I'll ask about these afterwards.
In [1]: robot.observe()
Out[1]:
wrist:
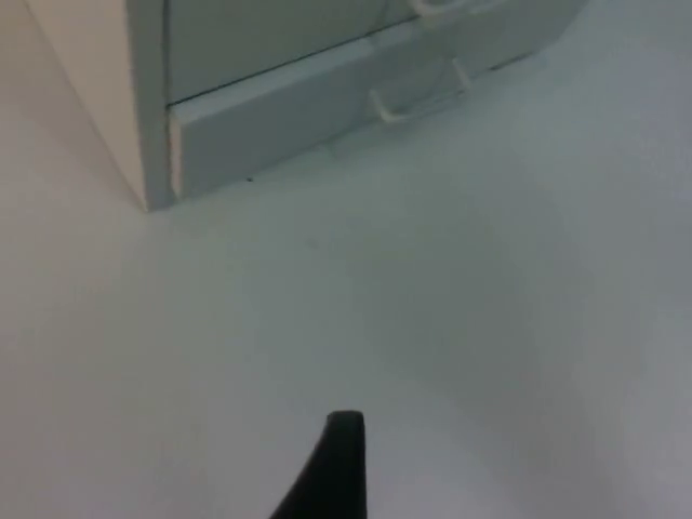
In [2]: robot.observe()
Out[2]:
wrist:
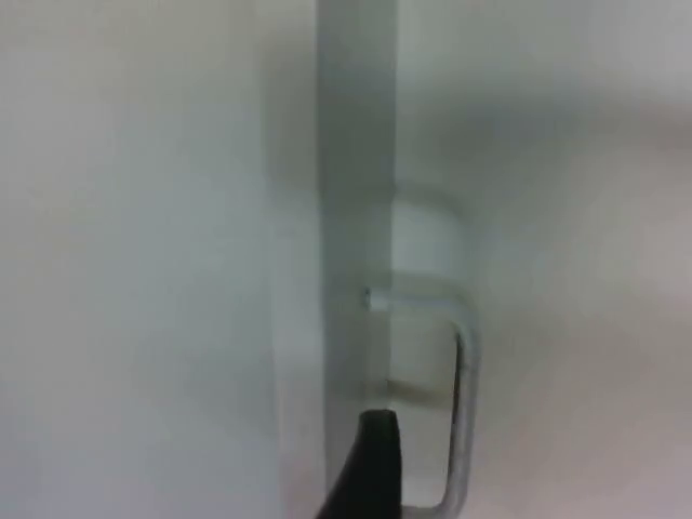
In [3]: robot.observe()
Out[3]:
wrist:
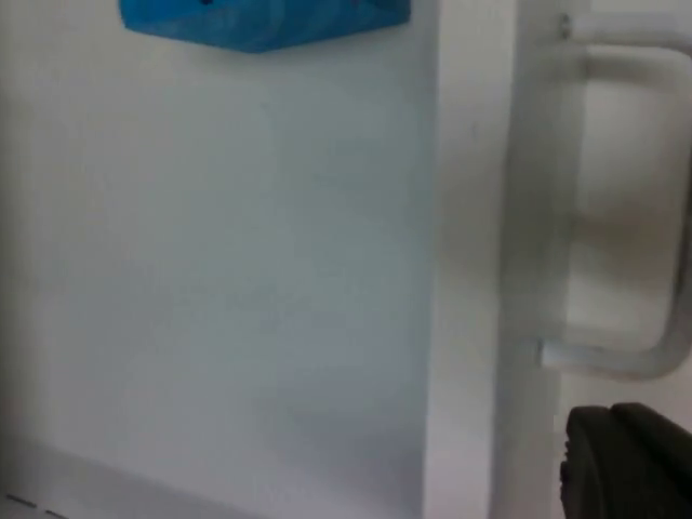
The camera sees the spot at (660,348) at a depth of 15.5 cm.
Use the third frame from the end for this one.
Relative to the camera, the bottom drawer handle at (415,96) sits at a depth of 45.5 cm.
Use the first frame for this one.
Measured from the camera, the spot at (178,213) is 41.0 cm away.
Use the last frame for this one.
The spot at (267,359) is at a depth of 21.2 cm.
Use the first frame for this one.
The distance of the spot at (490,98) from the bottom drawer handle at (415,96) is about 7.8 cm.
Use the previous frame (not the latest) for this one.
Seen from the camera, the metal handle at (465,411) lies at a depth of 20.4 cm.
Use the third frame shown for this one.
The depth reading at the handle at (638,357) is 15.7 cm.
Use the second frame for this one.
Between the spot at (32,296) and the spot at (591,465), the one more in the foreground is the spot at (591,465).
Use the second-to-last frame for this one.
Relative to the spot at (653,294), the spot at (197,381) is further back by 6.4 cm.
